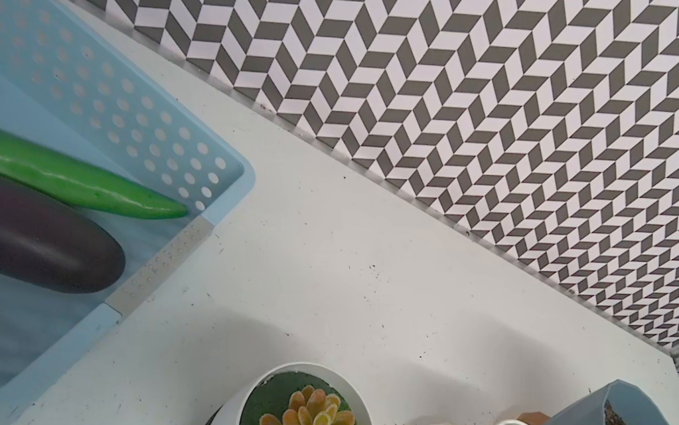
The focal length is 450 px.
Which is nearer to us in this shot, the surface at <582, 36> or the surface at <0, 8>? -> the surface at <0, 8>
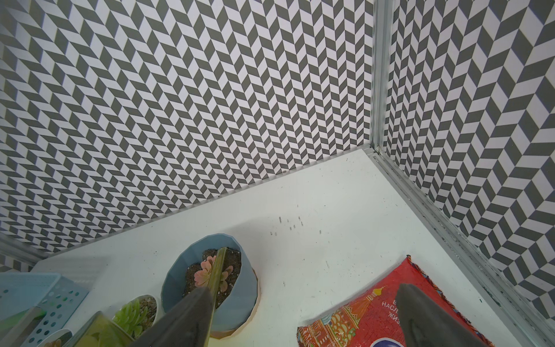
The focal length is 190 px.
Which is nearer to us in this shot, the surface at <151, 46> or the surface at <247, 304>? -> the surface at <247, 304>
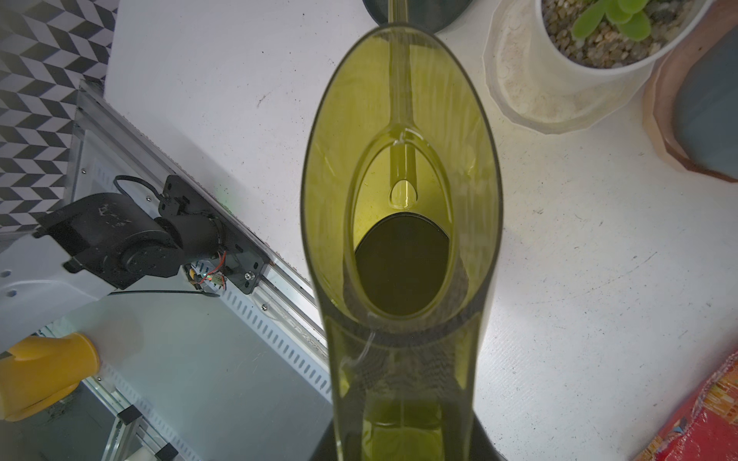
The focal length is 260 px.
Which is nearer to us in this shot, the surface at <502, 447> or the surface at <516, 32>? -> the surface at <516, 32>
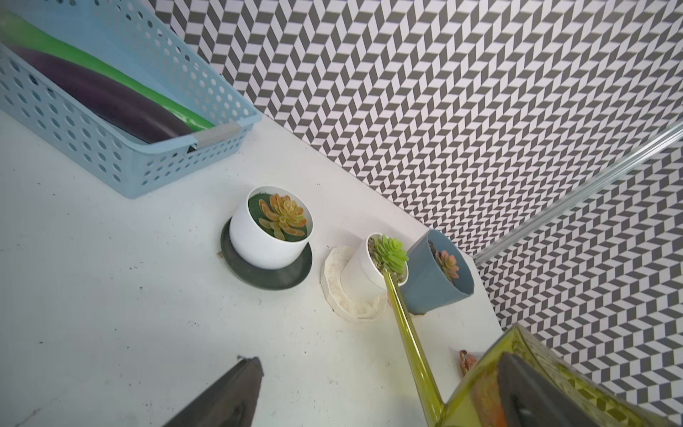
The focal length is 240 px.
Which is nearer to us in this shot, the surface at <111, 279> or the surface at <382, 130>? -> the surface at <111, 279>
